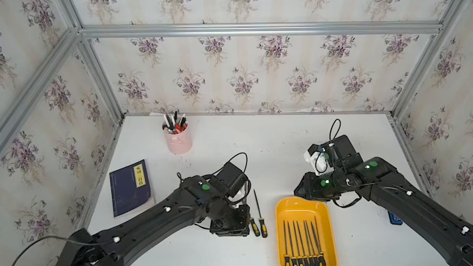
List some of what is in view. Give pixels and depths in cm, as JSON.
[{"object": "pink pen cup", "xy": [180, 143], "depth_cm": 103.8}, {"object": "pens in cup", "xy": [173, 125], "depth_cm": 106.3}, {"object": "dark blue notebook", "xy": [130, 183], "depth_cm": 100.2}]
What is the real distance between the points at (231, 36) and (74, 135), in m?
0.626
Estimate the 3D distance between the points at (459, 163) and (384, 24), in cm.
50.7
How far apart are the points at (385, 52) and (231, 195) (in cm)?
81.0
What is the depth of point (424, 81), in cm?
110.5
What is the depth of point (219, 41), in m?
1.028
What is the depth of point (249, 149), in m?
1.125
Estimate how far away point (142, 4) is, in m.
0.930
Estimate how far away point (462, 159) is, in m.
0.926
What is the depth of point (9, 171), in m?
0.709
